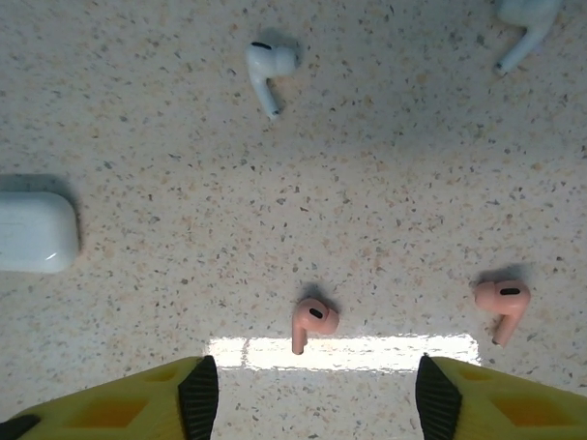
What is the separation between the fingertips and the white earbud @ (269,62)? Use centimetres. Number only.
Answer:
13.1
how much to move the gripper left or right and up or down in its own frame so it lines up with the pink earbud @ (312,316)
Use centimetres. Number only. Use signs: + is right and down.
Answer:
-0.1, 4.1
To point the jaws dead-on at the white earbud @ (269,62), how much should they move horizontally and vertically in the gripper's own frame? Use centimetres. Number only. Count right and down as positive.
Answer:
-2.0, -6.7
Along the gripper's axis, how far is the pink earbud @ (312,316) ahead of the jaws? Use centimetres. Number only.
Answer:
7.5
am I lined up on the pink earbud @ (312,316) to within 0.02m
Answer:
No.
